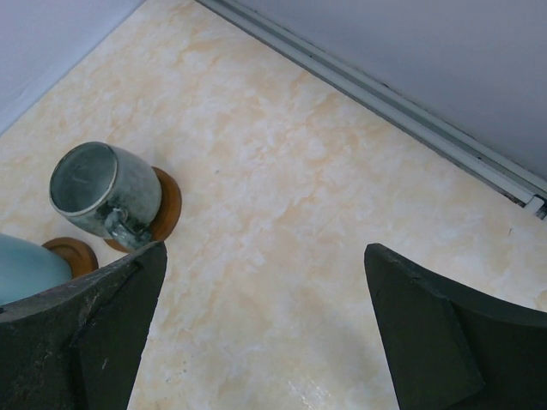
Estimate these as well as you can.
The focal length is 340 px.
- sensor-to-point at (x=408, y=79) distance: 14.2 inches
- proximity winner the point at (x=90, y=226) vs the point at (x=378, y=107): The point at (x=90, y=226)
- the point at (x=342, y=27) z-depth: 14.9 inches
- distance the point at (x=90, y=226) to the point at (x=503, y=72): 15.3 inches
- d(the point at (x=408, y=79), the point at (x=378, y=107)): 1.6 inches
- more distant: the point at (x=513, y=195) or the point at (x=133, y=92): The point at (x=133, y=92)
